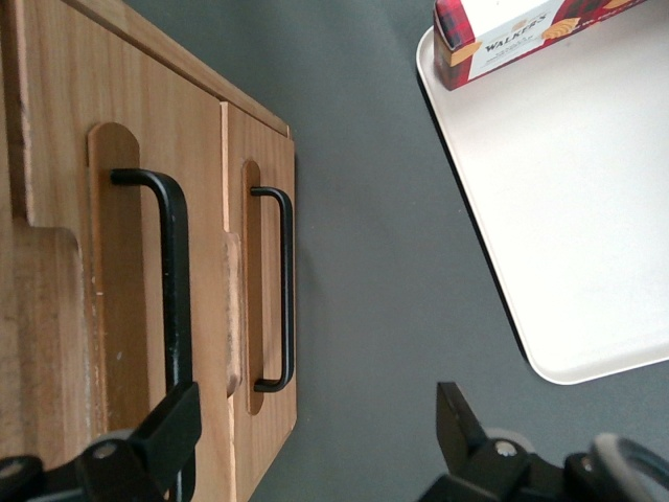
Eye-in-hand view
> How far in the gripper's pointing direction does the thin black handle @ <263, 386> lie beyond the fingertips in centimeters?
~16.7 centimeters
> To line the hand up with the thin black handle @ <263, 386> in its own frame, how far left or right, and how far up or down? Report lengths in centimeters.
left by 5.3 centimeters, down by 8.0 centimeters
